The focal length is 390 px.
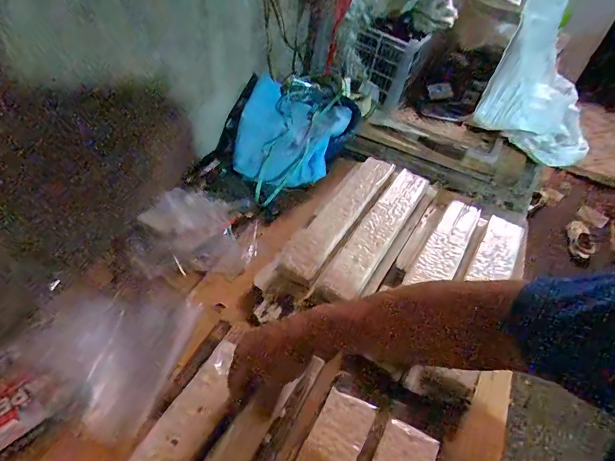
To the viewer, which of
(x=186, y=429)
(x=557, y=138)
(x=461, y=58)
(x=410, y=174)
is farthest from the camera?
(x=461, y=58)

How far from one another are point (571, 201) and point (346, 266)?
200.1cm

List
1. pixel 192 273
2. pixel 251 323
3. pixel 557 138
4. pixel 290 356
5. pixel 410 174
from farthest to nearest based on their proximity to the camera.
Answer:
1. pixel 557 138
2. pixel 410 174
3. pixel 192 273
4. pixel 251 323
5. pixel 290 356

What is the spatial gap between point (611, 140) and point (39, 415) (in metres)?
2.603

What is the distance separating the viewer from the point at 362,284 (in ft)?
2.106

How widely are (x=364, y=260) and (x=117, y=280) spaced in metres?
0.420

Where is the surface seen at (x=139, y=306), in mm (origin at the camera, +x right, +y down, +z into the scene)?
(-278, 126, 652)

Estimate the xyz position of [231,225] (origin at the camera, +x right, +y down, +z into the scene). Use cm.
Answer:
(-15.3, -1.0, 79.3)

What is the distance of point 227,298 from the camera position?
2.232 ft

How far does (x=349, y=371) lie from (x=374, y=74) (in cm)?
78.9

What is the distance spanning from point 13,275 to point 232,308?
328 mm

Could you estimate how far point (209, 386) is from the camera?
52.0cm

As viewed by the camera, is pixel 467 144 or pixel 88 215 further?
pixel 467 144

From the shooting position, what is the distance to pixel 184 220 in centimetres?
76.6

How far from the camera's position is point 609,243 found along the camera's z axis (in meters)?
1.930

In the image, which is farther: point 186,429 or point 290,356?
point 290,356

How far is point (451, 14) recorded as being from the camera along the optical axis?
0.992 m

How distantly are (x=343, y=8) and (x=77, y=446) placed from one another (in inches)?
38.20

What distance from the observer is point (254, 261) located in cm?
74.3

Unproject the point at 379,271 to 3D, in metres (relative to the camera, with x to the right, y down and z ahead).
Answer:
(0.126, 0.071, 0.688)

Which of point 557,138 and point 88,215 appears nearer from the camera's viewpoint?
point 88,215

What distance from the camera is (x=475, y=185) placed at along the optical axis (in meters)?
0.948

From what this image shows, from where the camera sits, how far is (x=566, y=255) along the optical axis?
6.081 feet
